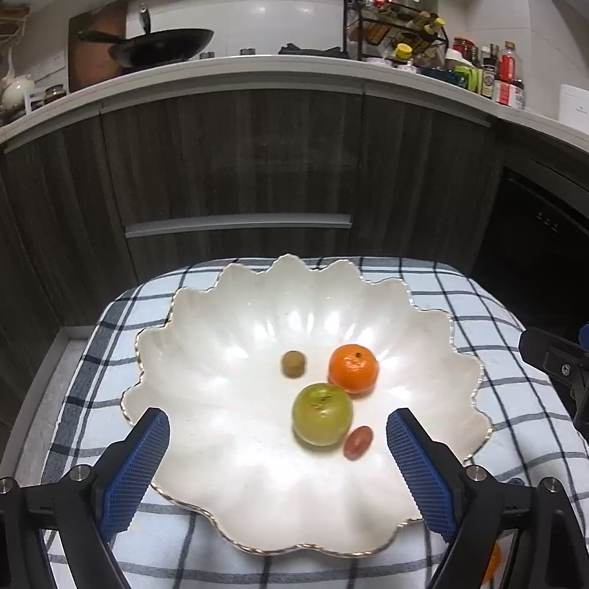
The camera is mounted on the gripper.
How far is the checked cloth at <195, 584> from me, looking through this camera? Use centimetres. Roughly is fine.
Around 15 cm
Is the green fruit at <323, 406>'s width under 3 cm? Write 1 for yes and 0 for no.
0
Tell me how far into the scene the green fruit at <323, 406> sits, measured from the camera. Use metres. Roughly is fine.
Around 0.21 m
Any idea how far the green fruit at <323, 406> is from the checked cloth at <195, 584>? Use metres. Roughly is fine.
Around 0.16 m
